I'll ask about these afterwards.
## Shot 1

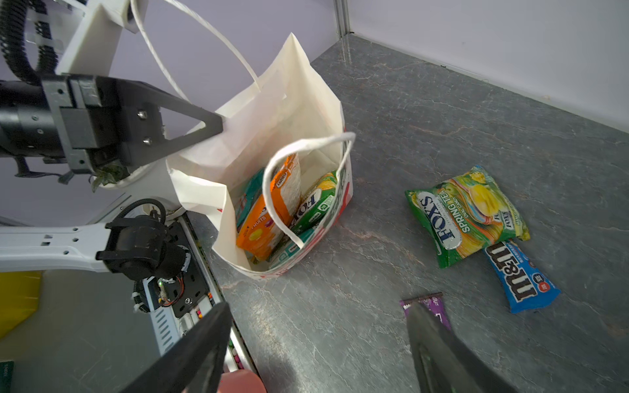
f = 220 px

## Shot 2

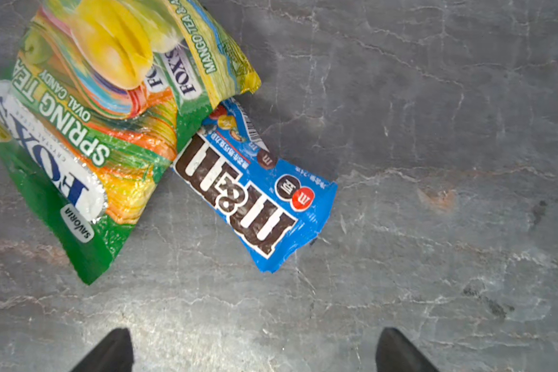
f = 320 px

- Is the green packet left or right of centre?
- left
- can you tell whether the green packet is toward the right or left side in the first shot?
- right
